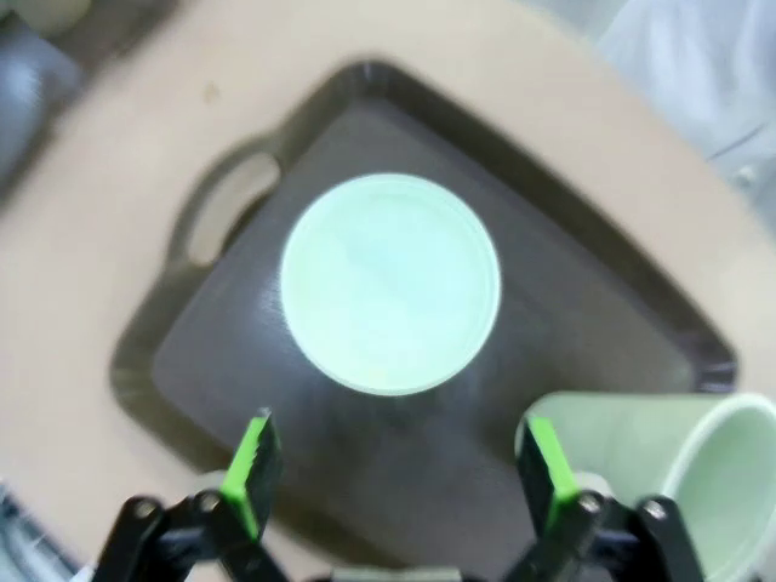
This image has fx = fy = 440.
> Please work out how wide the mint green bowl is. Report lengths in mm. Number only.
113
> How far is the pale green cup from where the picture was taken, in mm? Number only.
117
